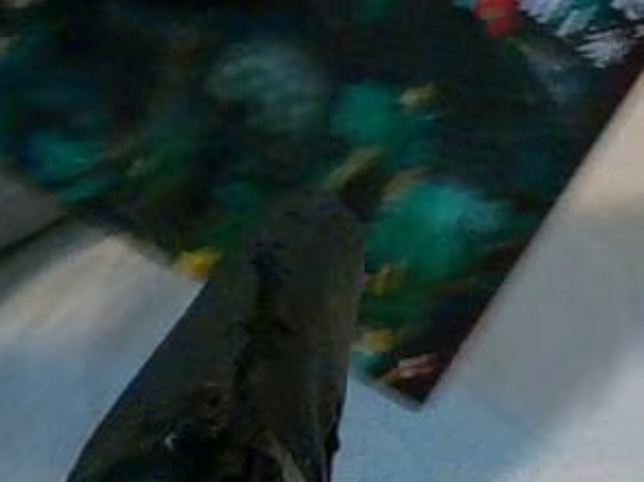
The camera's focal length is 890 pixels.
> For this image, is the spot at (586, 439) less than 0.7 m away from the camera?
Yes.
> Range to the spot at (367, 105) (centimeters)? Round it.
~24 cm.
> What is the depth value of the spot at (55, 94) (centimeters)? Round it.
~24 cm.
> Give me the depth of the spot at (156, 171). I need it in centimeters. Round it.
~24 cm.
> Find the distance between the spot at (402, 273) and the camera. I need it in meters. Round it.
~0.25 m.
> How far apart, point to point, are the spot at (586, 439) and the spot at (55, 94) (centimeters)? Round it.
~21 cm.
